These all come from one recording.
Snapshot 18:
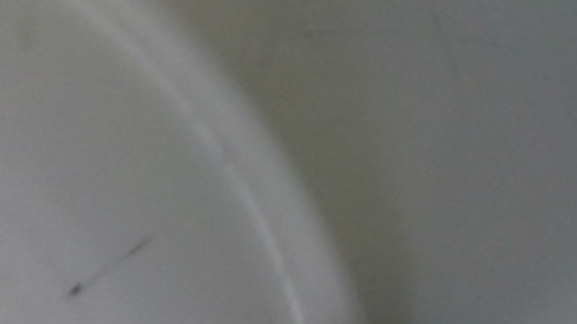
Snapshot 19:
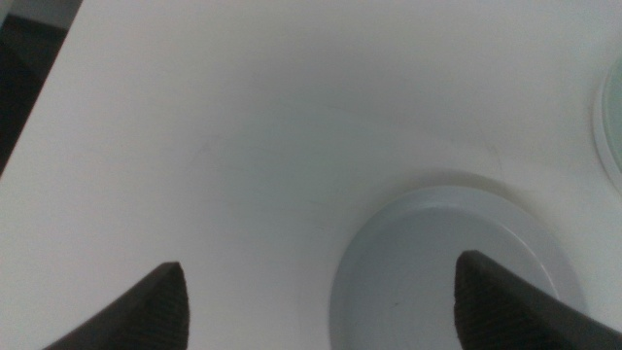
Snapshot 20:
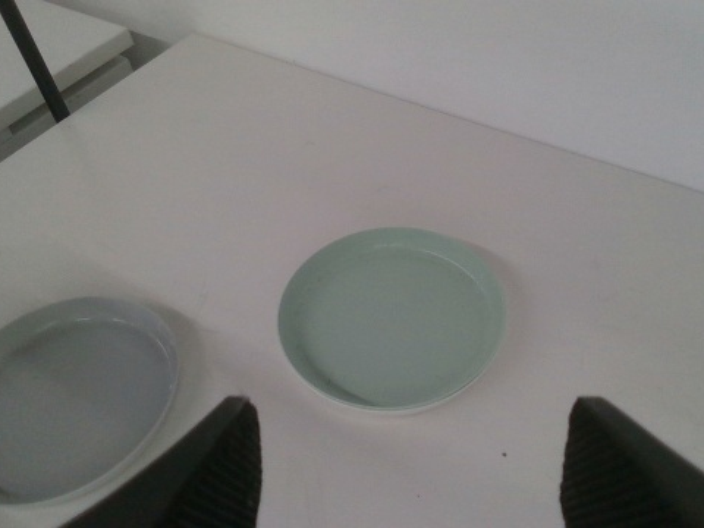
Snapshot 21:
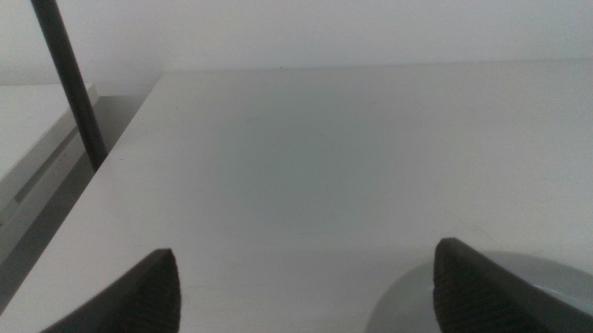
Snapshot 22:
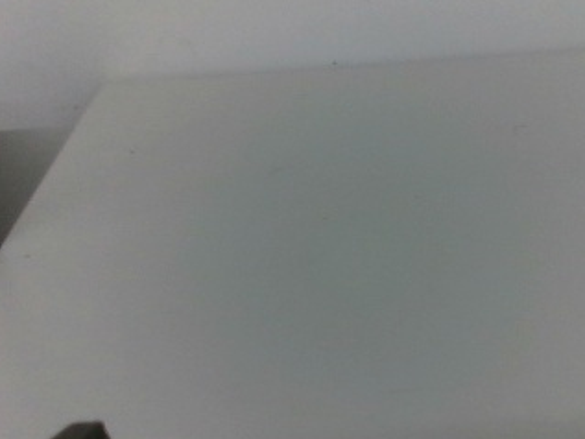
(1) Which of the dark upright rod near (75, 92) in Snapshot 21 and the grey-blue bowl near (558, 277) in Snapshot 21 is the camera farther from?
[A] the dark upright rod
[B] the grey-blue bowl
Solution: A
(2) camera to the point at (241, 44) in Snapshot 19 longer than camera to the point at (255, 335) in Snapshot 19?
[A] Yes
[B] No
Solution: A
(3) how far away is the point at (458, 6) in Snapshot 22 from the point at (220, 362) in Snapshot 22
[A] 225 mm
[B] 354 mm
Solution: B
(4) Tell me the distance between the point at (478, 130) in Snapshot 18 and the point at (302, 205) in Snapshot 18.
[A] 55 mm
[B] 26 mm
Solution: B
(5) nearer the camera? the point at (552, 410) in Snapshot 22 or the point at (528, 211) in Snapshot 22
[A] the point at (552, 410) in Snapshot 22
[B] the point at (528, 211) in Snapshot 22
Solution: A
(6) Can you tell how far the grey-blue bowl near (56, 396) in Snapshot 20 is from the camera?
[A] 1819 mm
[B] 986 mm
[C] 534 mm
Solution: C
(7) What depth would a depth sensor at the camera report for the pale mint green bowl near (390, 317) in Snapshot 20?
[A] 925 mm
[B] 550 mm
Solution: B
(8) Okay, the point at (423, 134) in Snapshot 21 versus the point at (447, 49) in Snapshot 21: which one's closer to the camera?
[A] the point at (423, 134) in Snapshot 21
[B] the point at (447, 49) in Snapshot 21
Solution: A
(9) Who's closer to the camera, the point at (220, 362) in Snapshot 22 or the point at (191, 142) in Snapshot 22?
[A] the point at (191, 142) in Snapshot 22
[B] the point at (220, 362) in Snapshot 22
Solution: B
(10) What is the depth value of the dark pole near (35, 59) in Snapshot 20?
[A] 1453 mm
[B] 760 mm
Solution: B
